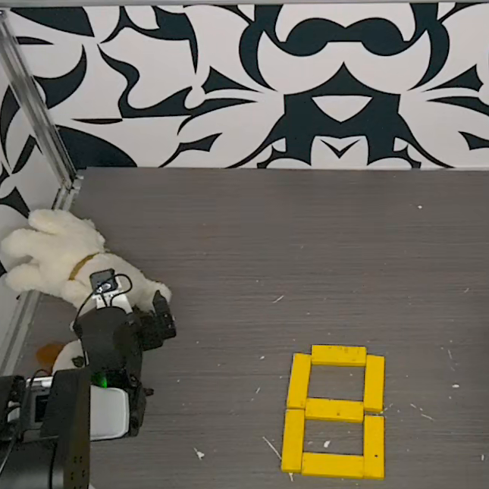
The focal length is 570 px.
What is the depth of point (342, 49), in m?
1.05
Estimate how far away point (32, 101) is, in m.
1.09
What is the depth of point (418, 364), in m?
0.95
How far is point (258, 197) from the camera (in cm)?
124.3
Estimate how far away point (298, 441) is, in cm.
86.6
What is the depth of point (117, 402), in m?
0.68
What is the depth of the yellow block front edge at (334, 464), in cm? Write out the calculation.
Endpoints: (302, 464), (365, 464)
Real size ≈ 9.2 cm
Size in the image = 365 - 302 = 63 px
Depth = focal length × real size / size in the image = 570 × 9.2 / 63 = 83.2 cm
